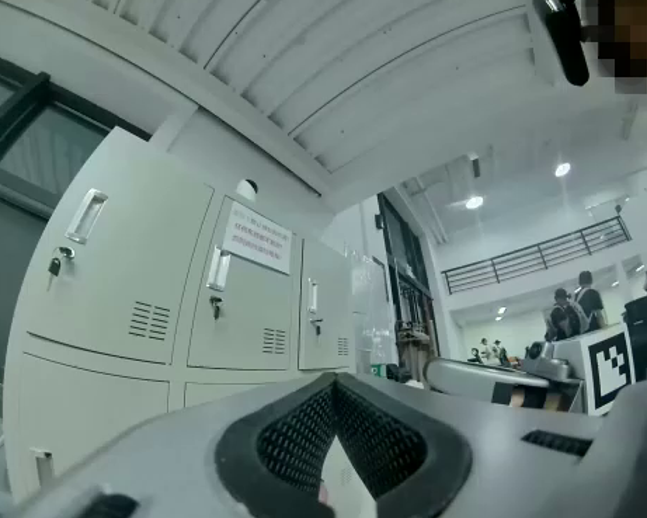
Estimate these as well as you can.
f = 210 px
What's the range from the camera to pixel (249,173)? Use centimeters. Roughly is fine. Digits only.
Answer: 125
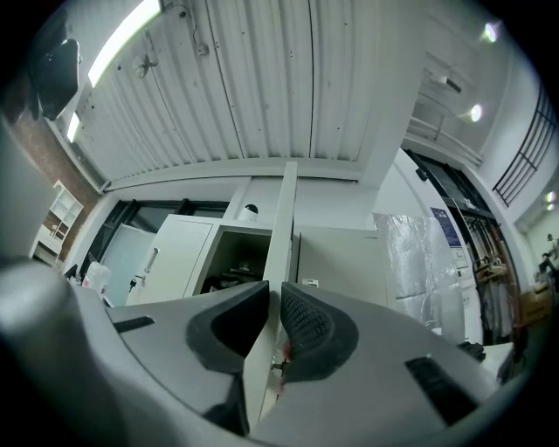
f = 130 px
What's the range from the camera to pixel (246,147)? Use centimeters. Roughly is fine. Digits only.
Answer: 129
